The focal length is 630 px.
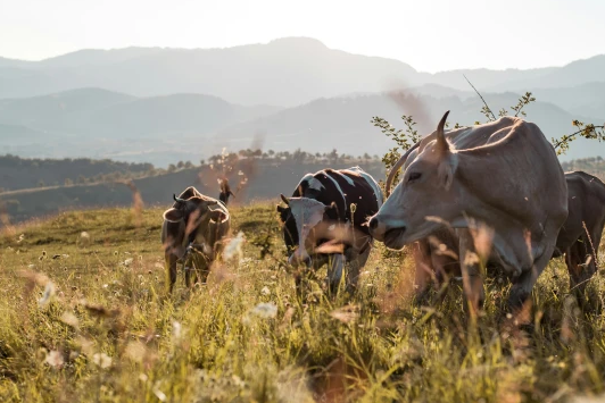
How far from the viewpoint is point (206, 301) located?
213 inches

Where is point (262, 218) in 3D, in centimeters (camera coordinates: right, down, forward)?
(-136, 57, 2124)

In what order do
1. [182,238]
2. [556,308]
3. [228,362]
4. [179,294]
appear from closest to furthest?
[228,362] < [556,308] < [179,294] < [182,238]

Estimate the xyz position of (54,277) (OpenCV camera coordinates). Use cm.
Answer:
(-425, 130, 1087)

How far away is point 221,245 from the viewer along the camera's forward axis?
376 inches

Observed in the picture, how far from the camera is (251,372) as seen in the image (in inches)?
146

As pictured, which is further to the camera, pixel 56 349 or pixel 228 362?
pixel 56 349

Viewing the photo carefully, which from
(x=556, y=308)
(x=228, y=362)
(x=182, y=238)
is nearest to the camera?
(x=228, y=362)

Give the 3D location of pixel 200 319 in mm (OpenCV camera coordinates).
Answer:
(-807, 938, 5041)

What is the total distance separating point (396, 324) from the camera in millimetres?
5196

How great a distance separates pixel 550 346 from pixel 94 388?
10.9 ft

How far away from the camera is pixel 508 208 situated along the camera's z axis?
612cm

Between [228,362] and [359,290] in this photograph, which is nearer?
[228,362]

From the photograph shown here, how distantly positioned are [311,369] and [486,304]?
2670 millimetres

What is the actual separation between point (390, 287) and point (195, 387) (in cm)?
505

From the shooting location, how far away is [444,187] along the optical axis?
19.1 feet

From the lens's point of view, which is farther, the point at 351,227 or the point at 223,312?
the point at 351,227

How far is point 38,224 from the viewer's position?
25.7 meters

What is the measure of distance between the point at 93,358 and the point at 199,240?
5408 mm

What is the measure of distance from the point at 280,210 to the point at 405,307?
226 cm

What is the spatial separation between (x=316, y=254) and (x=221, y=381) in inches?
163

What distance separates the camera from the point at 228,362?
161 inches

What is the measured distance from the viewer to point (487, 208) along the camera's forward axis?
20.0 feet
